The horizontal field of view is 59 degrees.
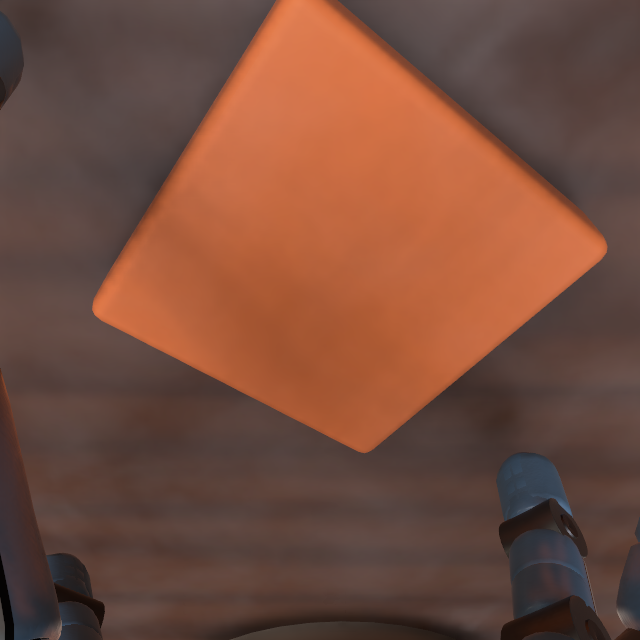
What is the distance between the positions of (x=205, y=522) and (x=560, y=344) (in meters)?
0.147

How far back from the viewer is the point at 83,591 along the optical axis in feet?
0.520

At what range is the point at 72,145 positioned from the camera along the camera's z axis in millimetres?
134

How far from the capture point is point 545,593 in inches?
5.00

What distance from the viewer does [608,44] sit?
0.397 ft

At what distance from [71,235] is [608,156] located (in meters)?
0.135

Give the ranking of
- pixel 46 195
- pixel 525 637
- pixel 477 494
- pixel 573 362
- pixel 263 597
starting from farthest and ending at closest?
pixel 263 597, pixel 477 494, pixel 573 362, pixel 46 195, pixel 525 637

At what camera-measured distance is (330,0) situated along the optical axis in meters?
0.104

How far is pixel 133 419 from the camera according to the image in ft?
0.620

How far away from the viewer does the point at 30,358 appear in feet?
0.568

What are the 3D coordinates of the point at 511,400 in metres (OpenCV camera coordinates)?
(0.062, 0.026, 0.184)

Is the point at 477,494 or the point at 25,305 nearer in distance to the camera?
the point at 25,305

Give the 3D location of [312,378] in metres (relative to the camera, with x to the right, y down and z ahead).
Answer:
(-0.002, 0.016, 0.151)

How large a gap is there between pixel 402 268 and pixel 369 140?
0.031 metres

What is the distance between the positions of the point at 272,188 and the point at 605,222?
8.7 centimetres

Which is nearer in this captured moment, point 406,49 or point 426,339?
point 406,49

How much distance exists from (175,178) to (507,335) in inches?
3.45

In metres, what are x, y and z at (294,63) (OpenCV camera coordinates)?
(-0.005, -0.047, 0.105)

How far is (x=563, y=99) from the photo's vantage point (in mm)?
128

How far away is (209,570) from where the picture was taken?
9.62 inches

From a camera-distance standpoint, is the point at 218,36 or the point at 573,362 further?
the point at 573,362

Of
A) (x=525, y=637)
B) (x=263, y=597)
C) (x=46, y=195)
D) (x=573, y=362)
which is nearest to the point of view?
(x=525, y=637)

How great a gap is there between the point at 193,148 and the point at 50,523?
17.7 cm
